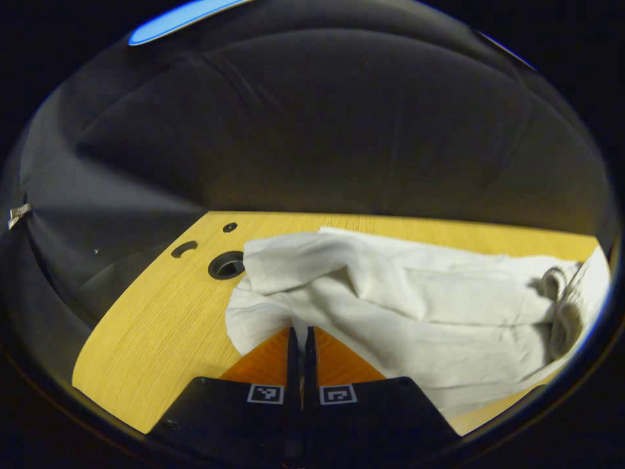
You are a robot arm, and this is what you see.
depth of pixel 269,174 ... 0.242 metres
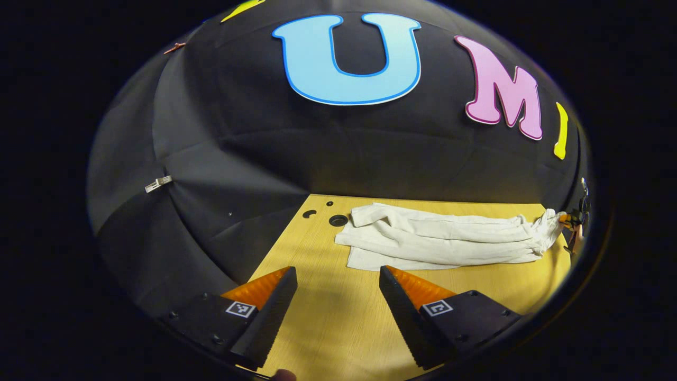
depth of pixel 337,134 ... 0.378 metres
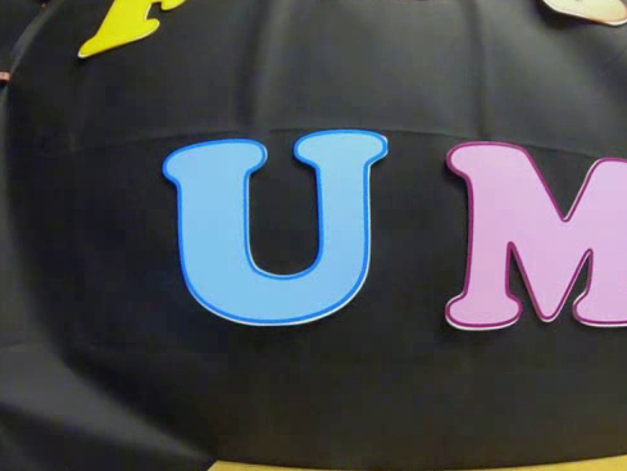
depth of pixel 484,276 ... 0.533 metres
